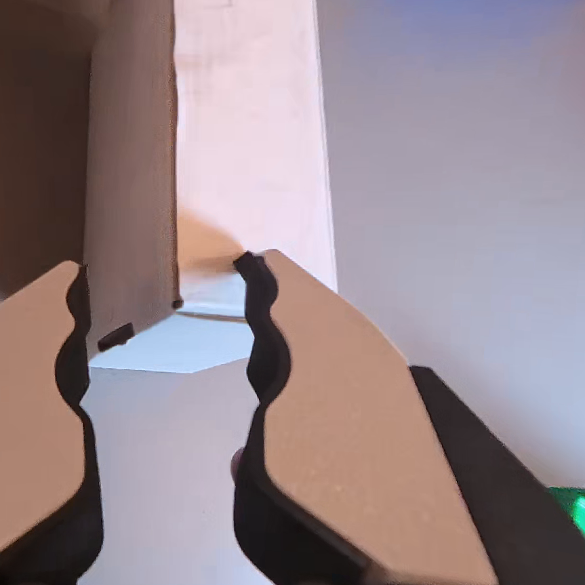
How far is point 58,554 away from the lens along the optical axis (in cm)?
6.4

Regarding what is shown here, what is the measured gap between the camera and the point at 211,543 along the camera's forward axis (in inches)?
9.05

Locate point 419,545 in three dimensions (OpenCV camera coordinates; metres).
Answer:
(0.014, 0.031, 0.070)

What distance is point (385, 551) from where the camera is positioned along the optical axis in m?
0.068

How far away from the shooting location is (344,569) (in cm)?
6.6

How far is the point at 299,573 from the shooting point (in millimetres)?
71

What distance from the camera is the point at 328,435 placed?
8.3cm

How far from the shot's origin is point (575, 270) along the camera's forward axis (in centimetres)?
42.4

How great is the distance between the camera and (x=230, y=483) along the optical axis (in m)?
0.241

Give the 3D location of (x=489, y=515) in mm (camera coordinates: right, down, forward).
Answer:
(23, 28, 75)

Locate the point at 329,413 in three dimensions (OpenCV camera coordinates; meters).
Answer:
(0.005, 0.019, 0.087)

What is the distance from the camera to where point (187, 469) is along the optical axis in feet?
0.760
